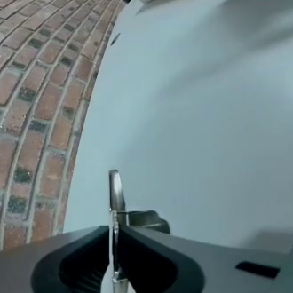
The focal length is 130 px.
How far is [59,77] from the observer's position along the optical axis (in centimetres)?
32.2

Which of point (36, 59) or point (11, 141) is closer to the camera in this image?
point (11, 141)

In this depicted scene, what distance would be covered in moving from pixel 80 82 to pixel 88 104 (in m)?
0.083

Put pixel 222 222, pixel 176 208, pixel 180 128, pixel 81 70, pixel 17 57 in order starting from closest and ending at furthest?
pixel 222 222 → pixel 176 208 → pixel 180 128 → pixel 17 57 → pixel 81 70

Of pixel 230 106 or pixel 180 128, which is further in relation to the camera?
pixel 180 128

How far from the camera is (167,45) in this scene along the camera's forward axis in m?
0.198

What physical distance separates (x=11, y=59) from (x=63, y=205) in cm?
42.5

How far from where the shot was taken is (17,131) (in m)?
0.213

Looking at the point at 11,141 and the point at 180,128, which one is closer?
the point at 180,128

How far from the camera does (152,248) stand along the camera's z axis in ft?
0.209

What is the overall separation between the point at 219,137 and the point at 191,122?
32 mm

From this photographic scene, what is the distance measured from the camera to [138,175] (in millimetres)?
150

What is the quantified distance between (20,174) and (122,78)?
0.301m

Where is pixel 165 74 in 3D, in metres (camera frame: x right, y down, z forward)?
(0.028, -0.097, 0.178)

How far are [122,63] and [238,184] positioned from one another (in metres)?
0.330

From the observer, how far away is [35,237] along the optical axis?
0.184 meters

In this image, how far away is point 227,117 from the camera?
10.8cm

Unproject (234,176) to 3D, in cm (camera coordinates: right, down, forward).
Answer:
(6.4, 1.9, 9.0)

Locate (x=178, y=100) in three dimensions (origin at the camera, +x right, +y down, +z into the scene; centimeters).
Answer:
(3.5, -5.0, 14.9)

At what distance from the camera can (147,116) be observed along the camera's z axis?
174 mm

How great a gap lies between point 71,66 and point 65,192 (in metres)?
0.388

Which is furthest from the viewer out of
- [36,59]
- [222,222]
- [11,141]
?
[36,59]

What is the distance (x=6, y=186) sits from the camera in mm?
171
